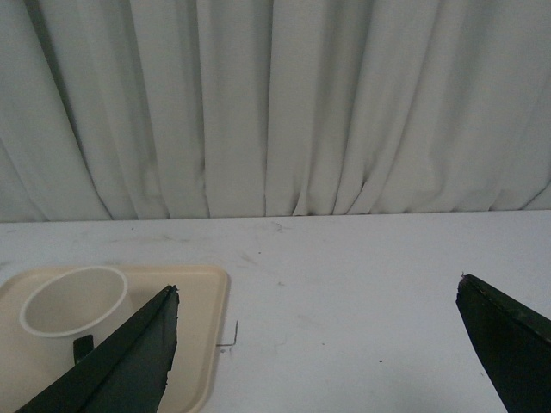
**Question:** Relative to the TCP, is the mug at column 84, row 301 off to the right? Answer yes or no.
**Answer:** No.

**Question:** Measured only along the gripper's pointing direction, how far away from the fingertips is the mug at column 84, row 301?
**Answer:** That'd be 0.21 m.

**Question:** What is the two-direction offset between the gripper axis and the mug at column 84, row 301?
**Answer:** Go 0.23 m to the left and 0.22 m down.

